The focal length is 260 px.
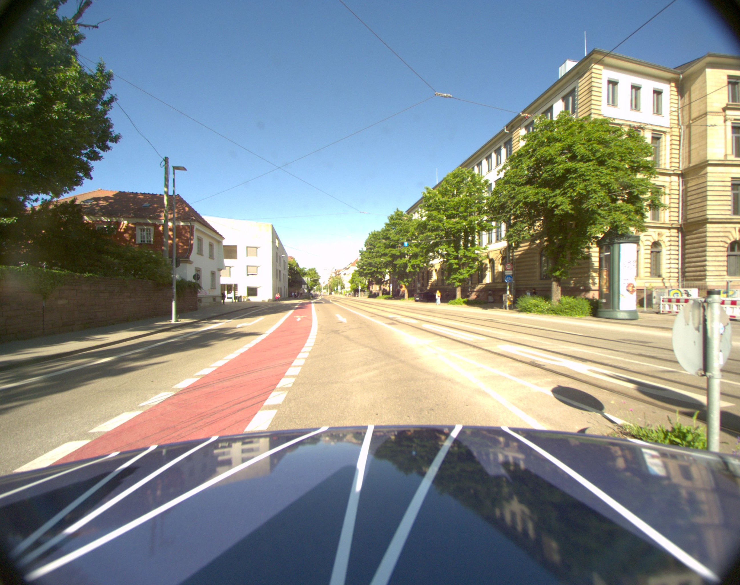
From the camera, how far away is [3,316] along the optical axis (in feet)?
27.4

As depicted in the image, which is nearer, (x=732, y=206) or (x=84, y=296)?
(x=84, y=296)

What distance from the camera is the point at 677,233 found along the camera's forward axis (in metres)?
22.0

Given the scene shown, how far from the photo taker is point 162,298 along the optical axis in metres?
17.2

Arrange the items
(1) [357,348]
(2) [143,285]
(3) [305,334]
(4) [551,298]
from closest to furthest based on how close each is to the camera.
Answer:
(1) [357,348]
(3) [305,334]
(2) [143,285]
(4) [551,298]

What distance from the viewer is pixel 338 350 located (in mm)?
7671

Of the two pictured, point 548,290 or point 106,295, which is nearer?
point 106,295

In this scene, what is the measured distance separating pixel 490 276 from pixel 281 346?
98.7 ft

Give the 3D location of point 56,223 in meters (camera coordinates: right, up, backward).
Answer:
(-15.60, 3.55, -12.87)

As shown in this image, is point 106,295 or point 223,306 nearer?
point 106,295

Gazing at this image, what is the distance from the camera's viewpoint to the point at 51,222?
489 inches

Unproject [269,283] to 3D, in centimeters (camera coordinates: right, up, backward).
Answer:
(-1782, 214, -4556)

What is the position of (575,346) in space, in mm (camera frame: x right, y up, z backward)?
(6004, -1490, -7644)

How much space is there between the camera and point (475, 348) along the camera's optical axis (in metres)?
7.51

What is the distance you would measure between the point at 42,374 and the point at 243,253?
4192 cm

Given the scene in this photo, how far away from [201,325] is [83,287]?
4944mm

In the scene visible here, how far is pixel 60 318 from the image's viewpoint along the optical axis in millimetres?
10235

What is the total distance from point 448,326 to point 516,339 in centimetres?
349

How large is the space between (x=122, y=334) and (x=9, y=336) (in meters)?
2.80

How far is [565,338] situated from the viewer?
8.91 metres

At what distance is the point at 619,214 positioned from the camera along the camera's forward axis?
526 inches

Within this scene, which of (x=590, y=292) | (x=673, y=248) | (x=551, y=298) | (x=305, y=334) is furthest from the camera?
(x=673, y=248)

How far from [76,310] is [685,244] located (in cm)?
4034
